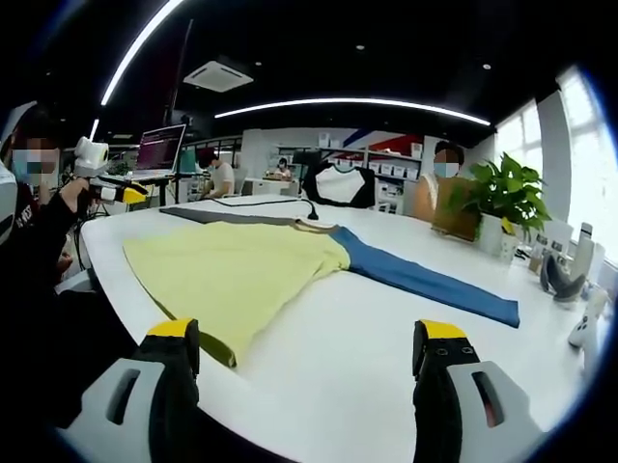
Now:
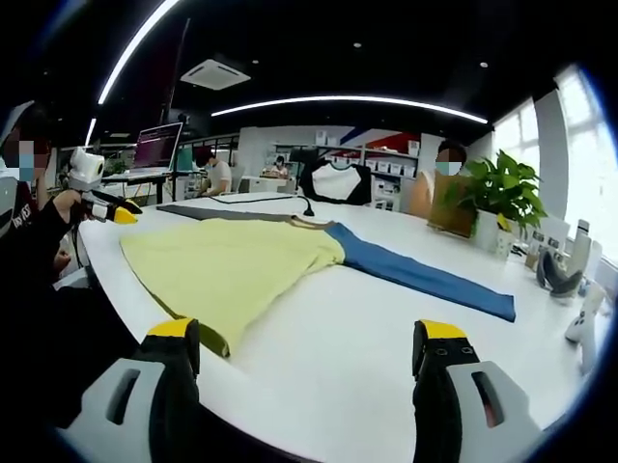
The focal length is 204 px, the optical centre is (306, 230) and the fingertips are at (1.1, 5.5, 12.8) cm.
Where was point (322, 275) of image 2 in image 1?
[328, 281]
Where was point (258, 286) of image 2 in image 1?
[264, 293]
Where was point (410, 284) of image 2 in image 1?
[416, 290]
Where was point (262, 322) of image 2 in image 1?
[269, 331]
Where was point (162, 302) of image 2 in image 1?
[166, 309]
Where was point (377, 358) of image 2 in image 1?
[383, 365]
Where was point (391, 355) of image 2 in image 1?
[397, 362]
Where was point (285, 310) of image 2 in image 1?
[291, 317]
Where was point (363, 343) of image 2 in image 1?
[370, 351]
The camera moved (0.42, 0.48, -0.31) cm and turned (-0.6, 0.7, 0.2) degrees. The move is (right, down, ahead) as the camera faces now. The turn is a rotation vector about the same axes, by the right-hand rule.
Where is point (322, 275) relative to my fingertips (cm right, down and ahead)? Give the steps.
Match in image 1: (328, 281)
Lens distortion: small
Corrected for the turn = (328, 281) rotated by (0.6, -0.7, -0.2) degrees = (326, 279)
Disparity in x = 326 - 322 = 4 px, too small to triangulate
Depth by eye ≈ 27.5 cm
Right of the camera = (x - centre x) · depth / focal length = (322 - 306) · 27.5 / 204 = 2.2 cm
Down from the camera = (y - centre y) · depth / focal length = (275 - 230) · 27.5 / 204 = 6.1 cm
From the fingertips = (right, down, depth) - fingertips = (2.2, 6.1, 27.5) - (1.1, 5.5, 12.8) = (1.1, 0.6, 14.7) cm
Is that point where the fingertips would close? no
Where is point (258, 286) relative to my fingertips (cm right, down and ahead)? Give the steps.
Match in image 1: (264, 293)
Lens distortion: small
Corrected for the turn = (264, 293) rotated by (0.6, -0.7, -0.2) degrees = (262, 291)
Disparity in y = 291 - 286 = 5 px, too small to triangulate
Depth by eye ≈ 22.2 cm
Right of the camera ≈ -5.5 cm
Down from the camera ≈ 6.4 cm
From the fingertips = (right, down, depth) - fingertips = (-5.5, 6.4, 22.2) - (1.1, 5.5, 12.8) = (-6.6, 0.9, 9.4) cm
Is that point where the fingertips would close? no
